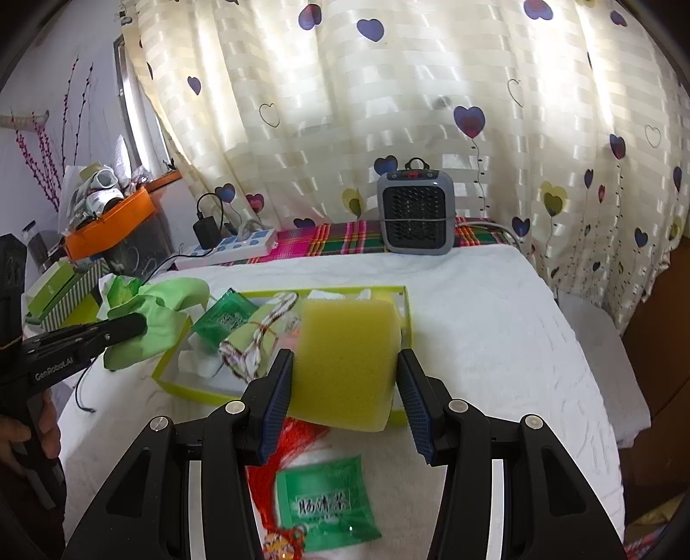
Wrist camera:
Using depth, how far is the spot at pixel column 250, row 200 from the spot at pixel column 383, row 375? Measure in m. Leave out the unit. 0.573
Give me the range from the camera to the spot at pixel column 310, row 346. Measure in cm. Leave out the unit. 10.7
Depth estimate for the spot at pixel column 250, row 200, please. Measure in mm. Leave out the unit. 565
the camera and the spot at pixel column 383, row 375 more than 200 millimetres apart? No
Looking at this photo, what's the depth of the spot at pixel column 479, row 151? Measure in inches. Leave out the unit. 16.2
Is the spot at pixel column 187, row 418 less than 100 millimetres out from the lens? No
